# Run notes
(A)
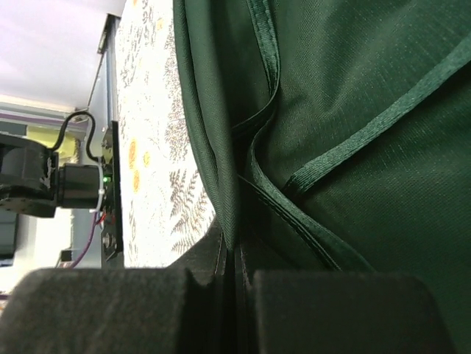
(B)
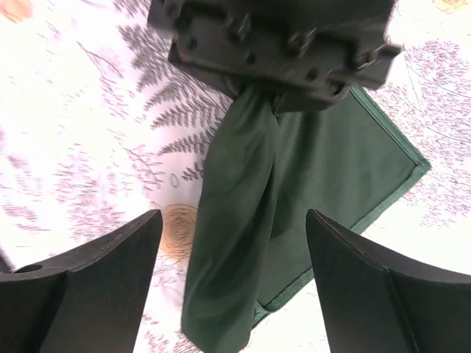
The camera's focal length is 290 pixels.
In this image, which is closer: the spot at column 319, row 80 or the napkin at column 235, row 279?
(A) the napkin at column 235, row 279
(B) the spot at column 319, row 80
B
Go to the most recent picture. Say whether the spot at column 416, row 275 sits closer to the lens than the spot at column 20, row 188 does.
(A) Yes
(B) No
A
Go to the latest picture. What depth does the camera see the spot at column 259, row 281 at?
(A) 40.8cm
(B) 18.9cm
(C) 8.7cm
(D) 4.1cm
B
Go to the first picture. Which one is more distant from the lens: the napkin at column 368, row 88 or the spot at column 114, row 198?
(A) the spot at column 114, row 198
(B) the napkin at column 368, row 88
A
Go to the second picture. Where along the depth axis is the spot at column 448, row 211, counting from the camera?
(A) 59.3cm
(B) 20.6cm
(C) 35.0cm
B
